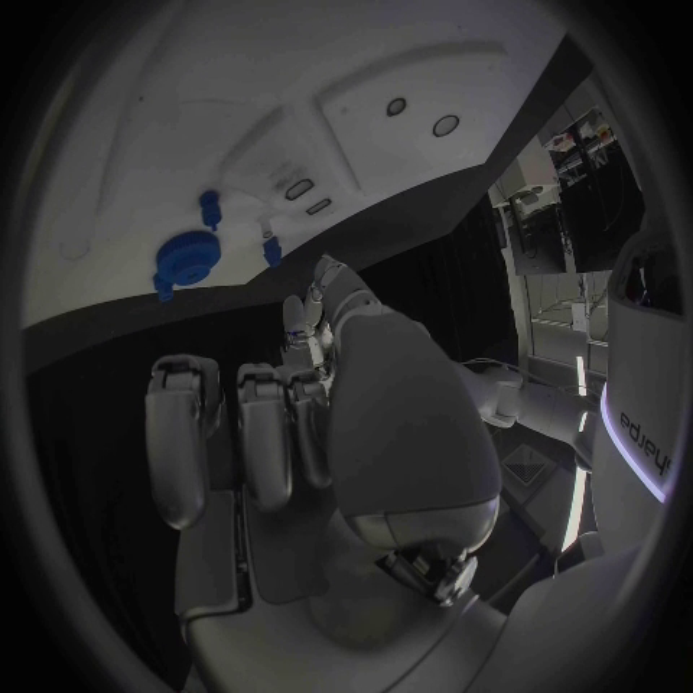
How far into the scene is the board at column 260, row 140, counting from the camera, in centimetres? The camera is 7.7cm from the board at column 260, row 140.
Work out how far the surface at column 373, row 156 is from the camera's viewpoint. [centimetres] The camera is 12.2cm from the surface at column 373, row 156.
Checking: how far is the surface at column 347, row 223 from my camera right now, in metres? Roughly 0.250m.
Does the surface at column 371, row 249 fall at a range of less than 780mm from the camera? yes
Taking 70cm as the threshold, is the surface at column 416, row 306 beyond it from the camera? yes
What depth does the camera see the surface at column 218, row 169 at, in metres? Roughly 0.084m from the viewpoint.
